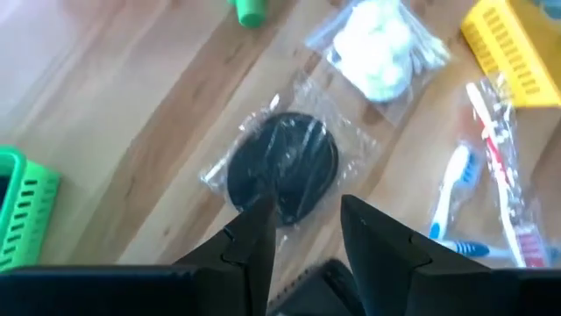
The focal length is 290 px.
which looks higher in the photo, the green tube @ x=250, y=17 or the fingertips The green tube @ x=250, y=17.
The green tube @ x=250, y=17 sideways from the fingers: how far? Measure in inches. 1.4 inches to the left.
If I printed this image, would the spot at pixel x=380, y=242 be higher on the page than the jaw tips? No.
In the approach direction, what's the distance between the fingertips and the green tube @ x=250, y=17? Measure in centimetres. 15.3 centimetres.
